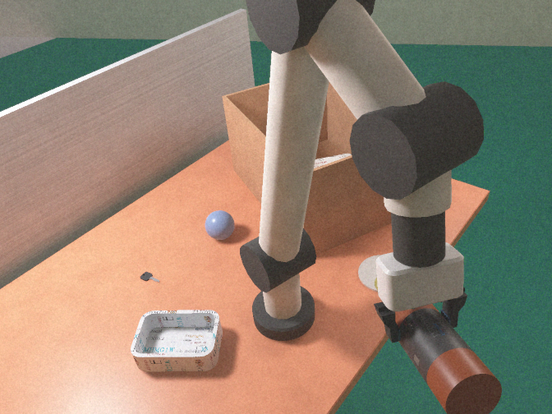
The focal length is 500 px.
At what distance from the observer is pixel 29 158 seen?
41.67 inches

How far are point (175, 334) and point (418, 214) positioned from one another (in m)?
0.599

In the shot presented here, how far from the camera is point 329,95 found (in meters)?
1.336

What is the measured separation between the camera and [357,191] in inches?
40.33

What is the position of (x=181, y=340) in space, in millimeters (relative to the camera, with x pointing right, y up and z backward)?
(-173, -247, -923)

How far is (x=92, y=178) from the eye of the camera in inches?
47.14

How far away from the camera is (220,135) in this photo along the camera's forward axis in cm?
150.0

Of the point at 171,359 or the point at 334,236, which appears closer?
the point at 171,359

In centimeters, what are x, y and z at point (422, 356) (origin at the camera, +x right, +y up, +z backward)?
(15.6, -15.9, -52.2)

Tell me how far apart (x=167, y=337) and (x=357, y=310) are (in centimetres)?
36.2

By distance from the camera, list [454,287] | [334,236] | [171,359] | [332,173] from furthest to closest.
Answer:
[334,236]
[332,173]
[171,359]
[454,287]

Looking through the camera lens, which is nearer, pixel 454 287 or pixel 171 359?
pixel 454 287

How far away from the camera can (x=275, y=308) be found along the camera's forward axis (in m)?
0.886

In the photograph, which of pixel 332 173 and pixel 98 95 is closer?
pixel 332 173

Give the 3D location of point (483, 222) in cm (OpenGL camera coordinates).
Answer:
(103.0, -7.5, -243.3)

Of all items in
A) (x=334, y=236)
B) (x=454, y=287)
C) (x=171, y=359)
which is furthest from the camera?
(x=334, y=236)

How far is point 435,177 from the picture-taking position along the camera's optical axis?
472mm

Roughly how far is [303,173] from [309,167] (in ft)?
0.038

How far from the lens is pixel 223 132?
1.505 meters

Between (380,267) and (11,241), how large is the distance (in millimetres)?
879

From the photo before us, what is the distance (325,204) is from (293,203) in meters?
0.319

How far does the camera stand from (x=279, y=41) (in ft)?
1.603

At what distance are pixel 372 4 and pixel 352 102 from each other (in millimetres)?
103
